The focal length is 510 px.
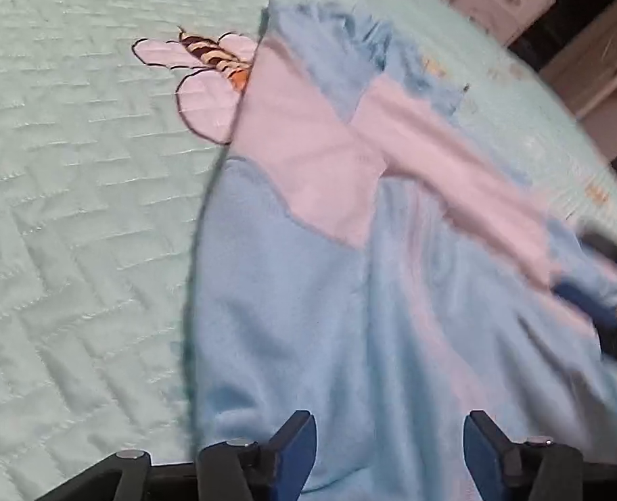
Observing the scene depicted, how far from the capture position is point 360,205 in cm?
28.2

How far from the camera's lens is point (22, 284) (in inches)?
5.97

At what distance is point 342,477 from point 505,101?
0.863 metres

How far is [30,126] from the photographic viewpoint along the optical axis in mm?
195

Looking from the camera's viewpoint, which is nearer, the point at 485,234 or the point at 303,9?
the point at 485,234

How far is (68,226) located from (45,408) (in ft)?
0.240

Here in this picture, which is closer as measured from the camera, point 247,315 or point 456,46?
point 247,315

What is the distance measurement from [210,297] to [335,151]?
0.153m

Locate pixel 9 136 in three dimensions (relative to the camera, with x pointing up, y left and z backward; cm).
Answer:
(5.0, 12.9, -18.5)

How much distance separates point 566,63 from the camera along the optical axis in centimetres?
283.9

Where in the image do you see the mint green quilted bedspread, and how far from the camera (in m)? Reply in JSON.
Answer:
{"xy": [5, 166], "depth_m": 0.175}

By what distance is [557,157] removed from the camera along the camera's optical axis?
833mm

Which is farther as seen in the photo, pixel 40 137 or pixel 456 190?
pixel 456 190

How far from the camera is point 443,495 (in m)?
0.167

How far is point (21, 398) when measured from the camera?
0.128 meters

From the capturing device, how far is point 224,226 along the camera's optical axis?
21.7cm

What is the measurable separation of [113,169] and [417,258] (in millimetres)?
174

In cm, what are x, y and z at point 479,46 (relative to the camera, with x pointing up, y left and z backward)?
(50.4, -39.4, -110.8)
